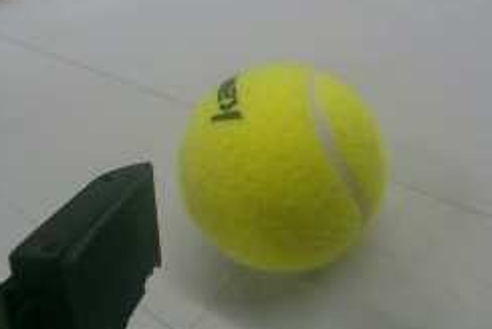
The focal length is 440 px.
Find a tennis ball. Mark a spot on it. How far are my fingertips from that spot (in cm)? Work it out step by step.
Where the fingertips would meet: pixel (324, 190), depth ~ 11.2 cm
Tennis ball: pixel (283, 156), depth ~ 11.5 cm
Ahead = object depth - fingertip depth = 11.5 - 11.2 = 0.3 cm
Right of the fingertips ~ -1.0 cm
Down from the fingertips ~ -0.9 cm
Straight-line distance = sqrt(ahead**2 + right**2 + down**2) = sqrt(0.3**2 + (-1.0)**2 + (-0.9)**2) = 1.4 cm
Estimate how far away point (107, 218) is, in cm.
7.6
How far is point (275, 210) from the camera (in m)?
0.12
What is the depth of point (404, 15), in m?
0.26
